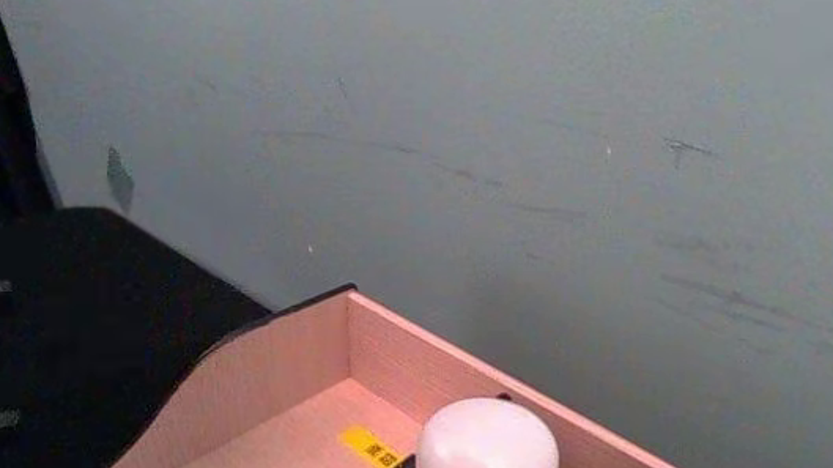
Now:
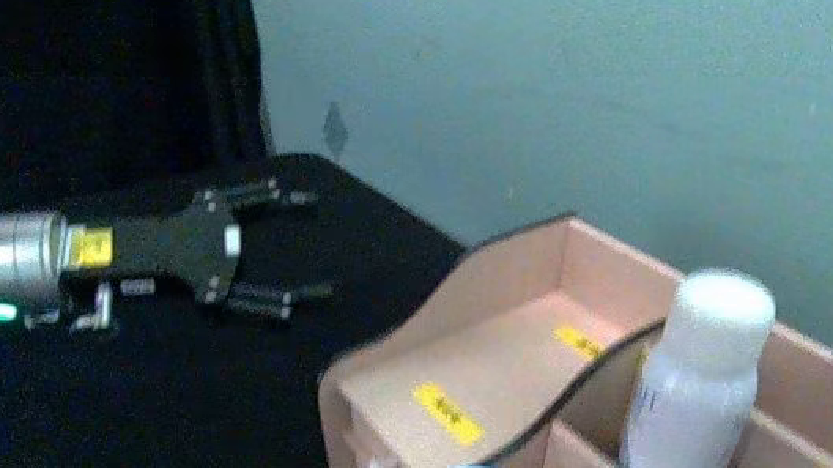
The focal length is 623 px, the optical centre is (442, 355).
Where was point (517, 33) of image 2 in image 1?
[290, 67]
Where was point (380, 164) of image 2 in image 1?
[172, 218]
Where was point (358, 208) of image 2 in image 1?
[146, 272]
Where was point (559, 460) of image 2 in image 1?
out of view
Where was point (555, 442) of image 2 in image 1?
out of view
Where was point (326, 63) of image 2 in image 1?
[98, 103]
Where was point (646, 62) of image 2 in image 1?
[429, 98]
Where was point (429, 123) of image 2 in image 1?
[214, 171]
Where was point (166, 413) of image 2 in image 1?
out of view
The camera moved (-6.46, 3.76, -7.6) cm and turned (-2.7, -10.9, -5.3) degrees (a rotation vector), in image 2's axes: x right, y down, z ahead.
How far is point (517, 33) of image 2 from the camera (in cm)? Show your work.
In image 1: (290, 67)
Lens distortion: small
With the camera's turn undone = (290, 67) rotated by (2.7, 10.9, 5.3) degrees = (437, 30)
Disparity in x = 437 - 517 = -80 px
Pixels from centre = 437 - 442 = -5 px
Depth = (focal length · move right - pixels from centre · move ahead) / disparity = (623 · (-6.46) - (-5) · (-7.6)) / (-80) = (-4024.58 - 38) / (-80) = -4062.58 / (-80) = 50.8 cm
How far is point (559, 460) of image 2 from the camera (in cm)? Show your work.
In image 1: out of view, so can't triangulate
Depth by eye ≈ 29.6 cm
